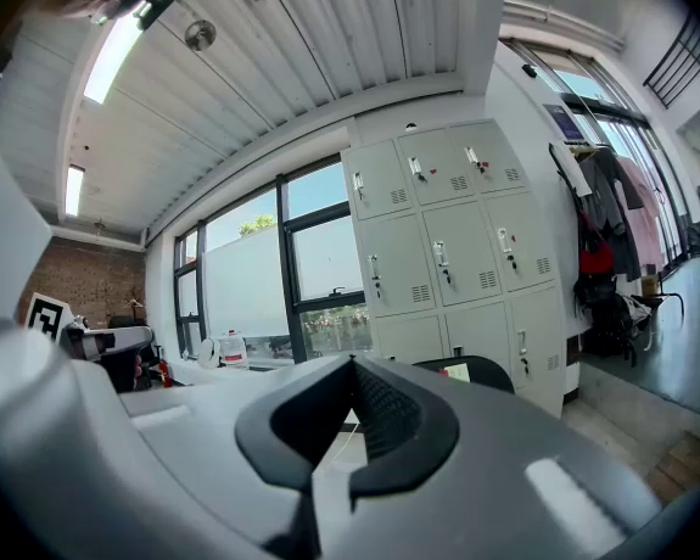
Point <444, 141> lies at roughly 0.70 metres from the camera.
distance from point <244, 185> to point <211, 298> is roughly 1.58 metres
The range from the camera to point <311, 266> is 1.73 metres.
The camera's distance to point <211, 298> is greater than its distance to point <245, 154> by 0.62 metres.
